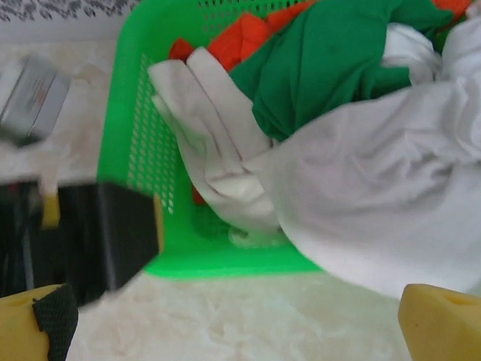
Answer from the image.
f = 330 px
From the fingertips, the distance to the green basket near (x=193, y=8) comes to twenty-eight centimetres.
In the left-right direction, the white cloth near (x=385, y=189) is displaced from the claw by nine centimetres right.
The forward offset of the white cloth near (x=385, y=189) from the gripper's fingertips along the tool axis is ten centimetres.
